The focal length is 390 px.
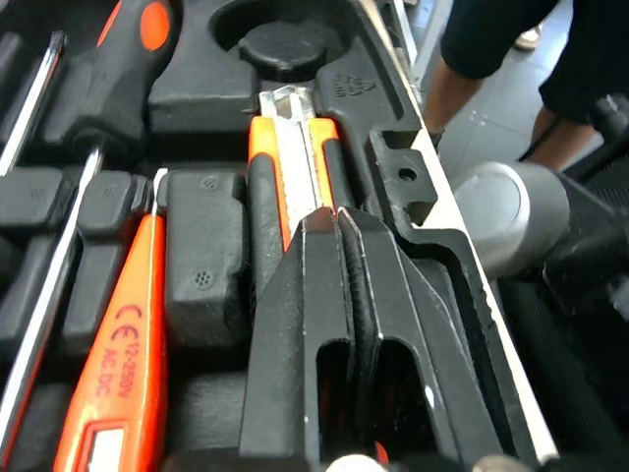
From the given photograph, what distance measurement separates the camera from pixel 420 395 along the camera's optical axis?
0.179 feet

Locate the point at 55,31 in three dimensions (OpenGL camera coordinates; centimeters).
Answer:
(-10.4, 8.2, -15.3)

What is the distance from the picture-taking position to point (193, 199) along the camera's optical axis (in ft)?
0.345

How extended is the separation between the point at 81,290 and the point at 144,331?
0.077ft

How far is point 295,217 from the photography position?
0.331 feet

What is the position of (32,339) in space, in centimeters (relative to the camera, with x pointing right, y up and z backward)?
(-6.2, -2.3, -8.4)

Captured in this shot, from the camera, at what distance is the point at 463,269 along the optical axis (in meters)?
0.096

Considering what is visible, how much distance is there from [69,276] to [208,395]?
0.047m

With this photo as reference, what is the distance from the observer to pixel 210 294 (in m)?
0.087

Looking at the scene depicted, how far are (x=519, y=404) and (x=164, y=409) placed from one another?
2.96 inches

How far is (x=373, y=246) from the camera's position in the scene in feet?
0.235

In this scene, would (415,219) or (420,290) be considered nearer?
(420,290)

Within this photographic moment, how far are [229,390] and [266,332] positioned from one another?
0.121ft

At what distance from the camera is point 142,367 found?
0.076 metres

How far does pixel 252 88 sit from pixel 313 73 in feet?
0.102

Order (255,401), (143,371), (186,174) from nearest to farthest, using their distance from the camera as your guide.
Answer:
(255,401)
(143,371)
(186,174)

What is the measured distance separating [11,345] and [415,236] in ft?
0.318

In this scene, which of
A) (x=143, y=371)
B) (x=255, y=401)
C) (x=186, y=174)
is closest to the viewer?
(x=255, y=401)

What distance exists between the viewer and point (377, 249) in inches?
2.80

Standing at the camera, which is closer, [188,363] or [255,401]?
[255,401]

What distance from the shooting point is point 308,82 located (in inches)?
6.00

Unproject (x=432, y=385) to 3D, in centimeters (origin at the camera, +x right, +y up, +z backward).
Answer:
(1.7, -2.1, -5.4)

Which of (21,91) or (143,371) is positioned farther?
(21,91)
